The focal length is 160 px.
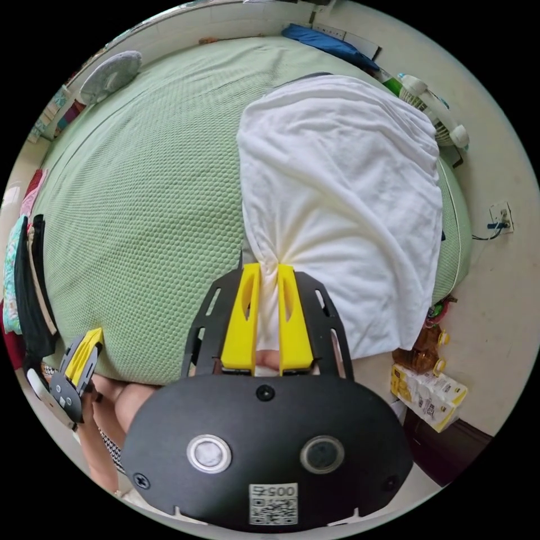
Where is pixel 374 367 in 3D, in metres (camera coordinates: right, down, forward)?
(0.565, 0.514, 0.647)

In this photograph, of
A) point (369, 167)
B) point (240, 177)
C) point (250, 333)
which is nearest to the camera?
point (250, 333)

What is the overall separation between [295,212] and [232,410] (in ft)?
0.454

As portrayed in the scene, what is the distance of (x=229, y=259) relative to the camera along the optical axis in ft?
0.514

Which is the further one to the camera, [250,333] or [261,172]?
[261,172]

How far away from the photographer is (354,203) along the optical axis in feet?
0.374

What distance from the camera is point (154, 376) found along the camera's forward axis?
6.22 inches

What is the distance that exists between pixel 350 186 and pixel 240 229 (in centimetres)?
11.3

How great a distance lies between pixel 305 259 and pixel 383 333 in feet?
0.420

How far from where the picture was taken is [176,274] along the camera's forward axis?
15.4cm

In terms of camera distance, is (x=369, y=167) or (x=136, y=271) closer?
(x=369, y=167)

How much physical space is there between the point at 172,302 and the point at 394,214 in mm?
250

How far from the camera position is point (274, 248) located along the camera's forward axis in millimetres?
140

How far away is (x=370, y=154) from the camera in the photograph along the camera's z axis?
0.102 meters

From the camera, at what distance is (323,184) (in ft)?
0.389

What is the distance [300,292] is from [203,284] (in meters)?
0.110

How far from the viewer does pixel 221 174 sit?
152mm

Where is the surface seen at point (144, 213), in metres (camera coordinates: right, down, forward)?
(-0.158, -0.073, 0.148)

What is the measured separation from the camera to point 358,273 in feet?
0.426

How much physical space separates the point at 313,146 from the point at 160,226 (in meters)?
0.184

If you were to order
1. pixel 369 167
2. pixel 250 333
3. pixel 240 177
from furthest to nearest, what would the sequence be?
pixel 240 177 > pixel 369 167 > pixel 250 333

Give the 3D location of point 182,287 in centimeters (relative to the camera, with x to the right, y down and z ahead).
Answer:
(-9.6, 1.7, 15.4)

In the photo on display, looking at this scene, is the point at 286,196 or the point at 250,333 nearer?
the point at 250,333
